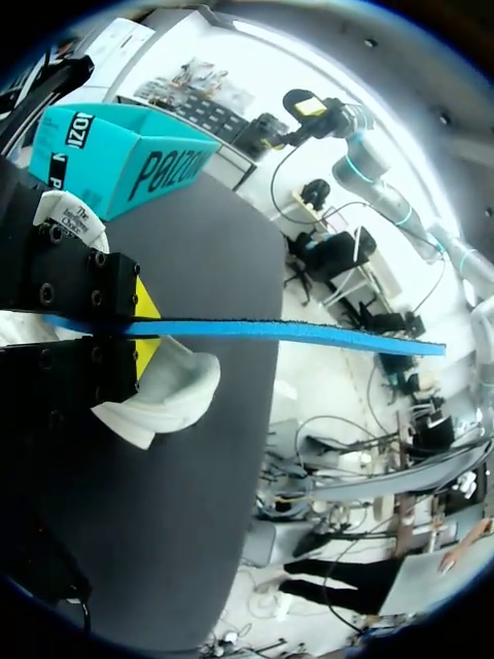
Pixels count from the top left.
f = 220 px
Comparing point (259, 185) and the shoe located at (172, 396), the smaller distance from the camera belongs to the shoe located at (172, 396).
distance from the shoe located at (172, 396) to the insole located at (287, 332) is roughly 0.09 meters
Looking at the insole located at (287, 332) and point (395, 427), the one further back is point (395, 427).
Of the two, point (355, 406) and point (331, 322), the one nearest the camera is point (355, 406).
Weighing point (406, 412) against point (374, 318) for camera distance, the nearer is point (374, 318).
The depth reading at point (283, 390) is 1.52 meters.
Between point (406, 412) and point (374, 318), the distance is 3.15 meters.
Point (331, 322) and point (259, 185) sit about 2.13 meters from each other.
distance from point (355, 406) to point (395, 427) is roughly 1.95 meters
